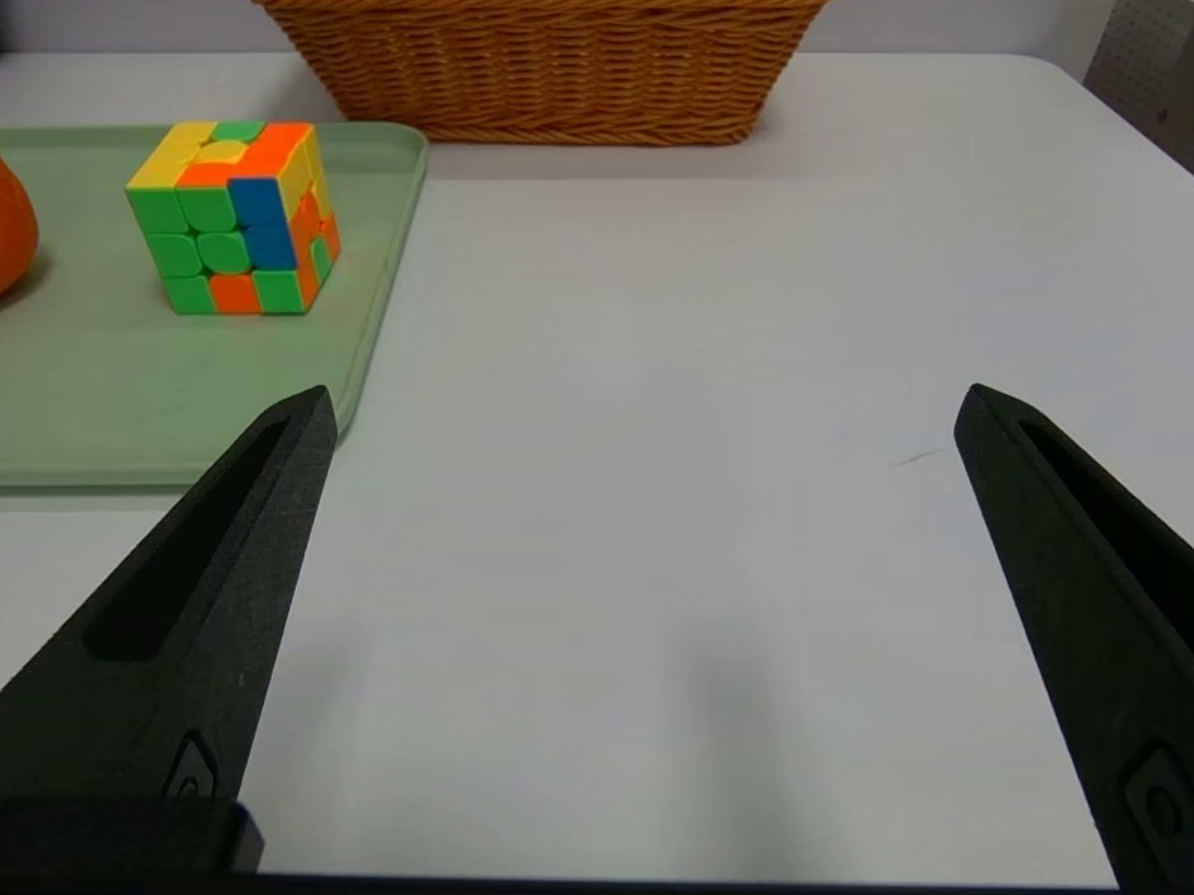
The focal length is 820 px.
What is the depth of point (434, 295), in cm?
34.0
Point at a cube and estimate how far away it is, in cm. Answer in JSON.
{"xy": [228, 194], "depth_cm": 28.9}
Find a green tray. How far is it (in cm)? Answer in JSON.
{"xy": [71, 387], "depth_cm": 29.4}
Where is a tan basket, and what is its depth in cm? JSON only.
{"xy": [496, 66], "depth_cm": 41.0}
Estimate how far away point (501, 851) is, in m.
0.178
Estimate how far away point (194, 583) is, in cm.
8.6
